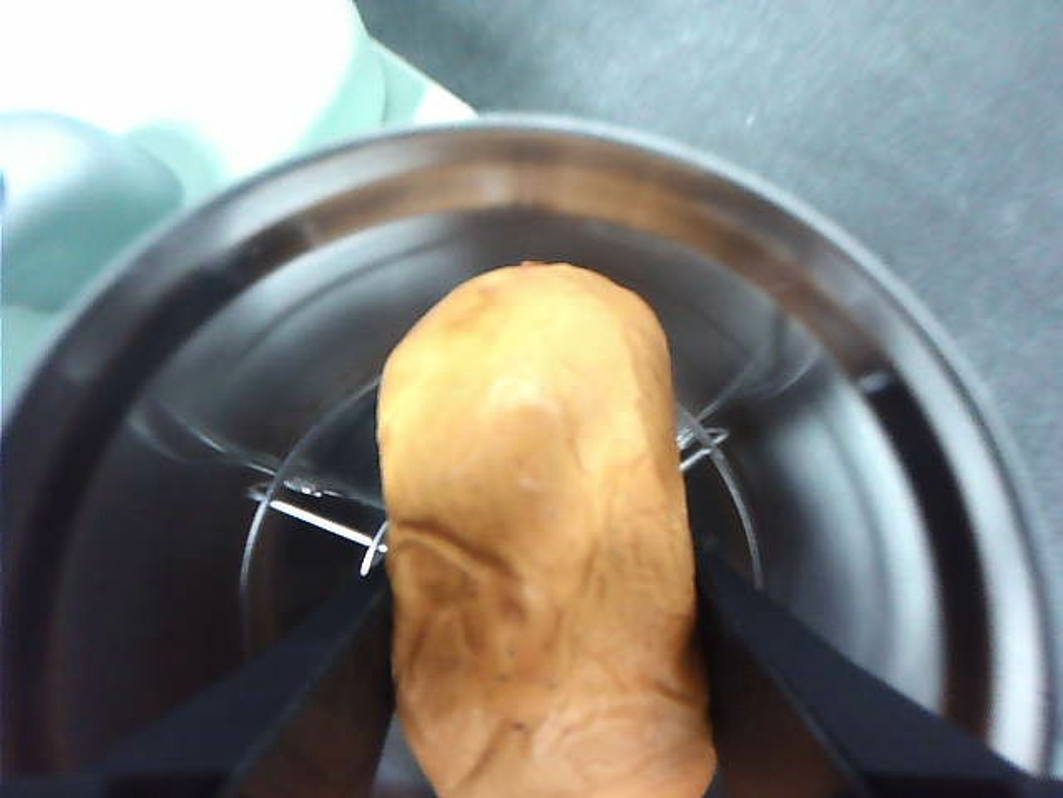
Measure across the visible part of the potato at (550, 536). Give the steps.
Physical span ≈ 4.4 cm
Edges: (387, 555), (688, 521)
Span in the image = √((688 - 387)² + (555 - 521)²) = 303 px
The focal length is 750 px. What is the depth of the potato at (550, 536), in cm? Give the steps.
Depth = focal length · physical span / span in the image = 750 · 4.4 / 303 = 10.9 cm
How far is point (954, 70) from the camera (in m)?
0.262
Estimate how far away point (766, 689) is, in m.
0.085
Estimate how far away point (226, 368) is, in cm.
11.8
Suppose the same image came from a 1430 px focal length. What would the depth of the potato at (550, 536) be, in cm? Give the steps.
Depth = focal length · physical span / span in the image = 1430 · 4.4 / 303 = 20.8 cm
